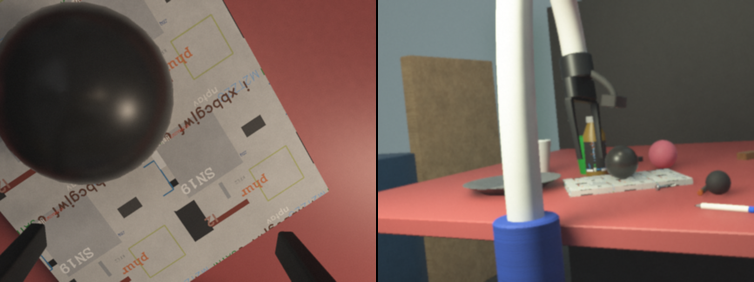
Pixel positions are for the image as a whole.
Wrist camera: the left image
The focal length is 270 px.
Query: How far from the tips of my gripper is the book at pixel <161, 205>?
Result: 0.047 m
